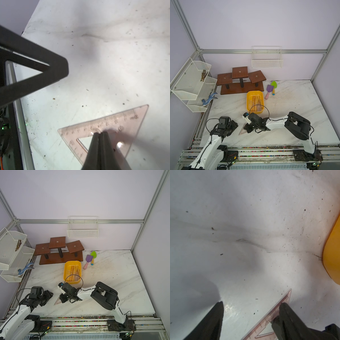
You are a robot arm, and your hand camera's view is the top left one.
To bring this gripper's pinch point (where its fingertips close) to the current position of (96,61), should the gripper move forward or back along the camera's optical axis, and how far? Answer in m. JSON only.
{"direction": "forward", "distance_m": 0.023}

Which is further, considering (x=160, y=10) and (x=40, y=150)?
(x=40, y=150)

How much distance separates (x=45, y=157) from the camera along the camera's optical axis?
0.498ft

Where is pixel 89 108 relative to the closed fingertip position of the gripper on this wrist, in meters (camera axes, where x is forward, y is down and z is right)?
(0.020, -0.023, -0.010)

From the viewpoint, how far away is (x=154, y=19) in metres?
0.083

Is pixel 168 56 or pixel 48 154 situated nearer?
pixel 168 56

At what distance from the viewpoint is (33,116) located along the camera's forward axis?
189 millimetres

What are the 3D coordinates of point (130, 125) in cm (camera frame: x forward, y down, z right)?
(8.4, 3.5, 4.3)

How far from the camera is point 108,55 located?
10.8 cm

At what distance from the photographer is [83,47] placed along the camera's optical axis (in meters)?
0.137

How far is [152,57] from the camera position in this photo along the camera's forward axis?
79 millimetres

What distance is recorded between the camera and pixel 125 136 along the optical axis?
8.6cm

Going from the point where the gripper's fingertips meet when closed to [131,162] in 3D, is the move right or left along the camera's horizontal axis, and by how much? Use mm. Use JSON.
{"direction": "right", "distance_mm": 26}

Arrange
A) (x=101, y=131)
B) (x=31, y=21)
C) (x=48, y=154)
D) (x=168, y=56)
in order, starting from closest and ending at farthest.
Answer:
(x=168, y=56)
(x=101, y=131)
(x=48, y=154)
(x=31, y=21)

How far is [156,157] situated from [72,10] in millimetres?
217

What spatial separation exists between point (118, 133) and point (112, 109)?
0.074ft

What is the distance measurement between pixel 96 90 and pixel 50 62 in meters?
0.055

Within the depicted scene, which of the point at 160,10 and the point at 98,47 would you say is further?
the point at 98,47

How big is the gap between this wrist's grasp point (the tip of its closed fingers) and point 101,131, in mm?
8

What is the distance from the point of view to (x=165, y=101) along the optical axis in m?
0.069

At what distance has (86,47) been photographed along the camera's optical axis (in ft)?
0.437

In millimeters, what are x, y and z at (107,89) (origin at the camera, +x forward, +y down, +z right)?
(103, 4, 25)

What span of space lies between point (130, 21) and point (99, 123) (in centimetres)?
11.0

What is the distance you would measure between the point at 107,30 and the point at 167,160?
13.2 centimetres

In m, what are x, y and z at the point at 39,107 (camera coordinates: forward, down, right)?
(0.183, 0.037, -0.078)

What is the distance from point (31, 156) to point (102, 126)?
14.6 centimetres

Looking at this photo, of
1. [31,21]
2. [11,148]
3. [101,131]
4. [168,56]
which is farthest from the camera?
[31,21]
